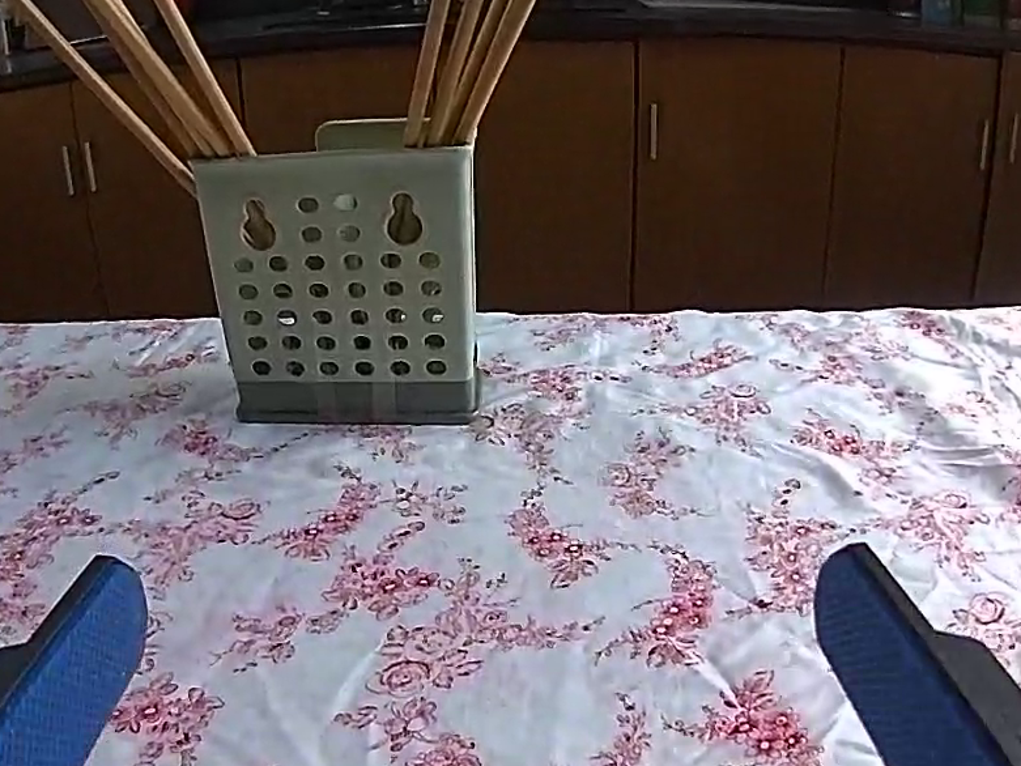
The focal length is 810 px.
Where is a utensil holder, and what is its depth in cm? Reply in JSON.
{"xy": [341, 252], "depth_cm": 37.2}
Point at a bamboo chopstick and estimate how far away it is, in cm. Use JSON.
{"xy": [435, 22], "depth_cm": 30.2}
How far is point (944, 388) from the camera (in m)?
0.416
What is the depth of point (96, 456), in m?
0.383
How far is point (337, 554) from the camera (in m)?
0.316
